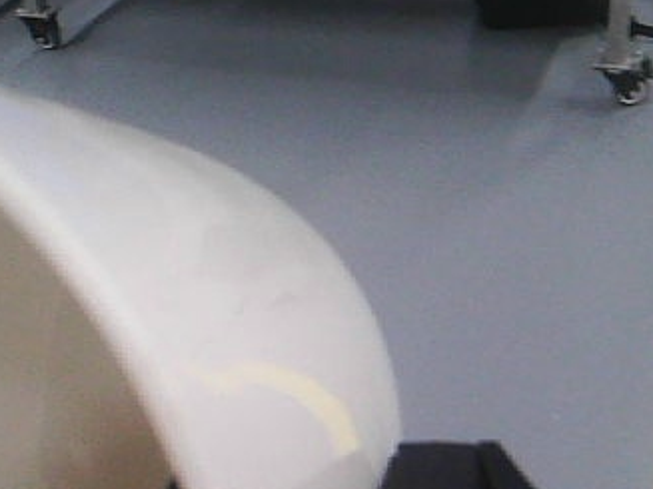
What is the depth value of the spot at (184, 420)?

7.9 cm

What is the depth value of the white bin at (78, 380)?

16.2 cm

What is the depth value of the spot at (624, 214)?

174.7 cm

